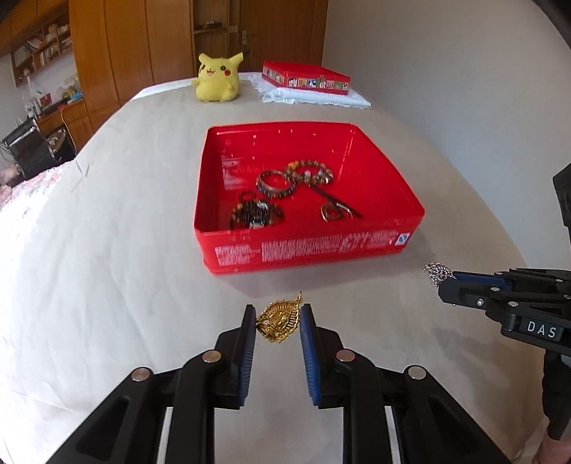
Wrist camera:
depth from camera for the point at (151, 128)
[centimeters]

about 48.3 centimeters

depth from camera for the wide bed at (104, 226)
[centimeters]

about 27.4 centimeters

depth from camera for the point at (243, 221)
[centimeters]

about 28.3 centimeters

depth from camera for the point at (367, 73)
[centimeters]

about 148.1 centimeters

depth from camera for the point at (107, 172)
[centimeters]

about 36.2 centimeters

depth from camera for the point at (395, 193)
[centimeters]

about 29.6 centimeters

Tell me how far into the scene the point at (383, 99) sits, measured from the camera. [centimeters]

about 141.0 centimeters

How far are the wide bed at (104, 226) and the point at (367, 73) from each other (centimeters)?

about 195.9 centimeters

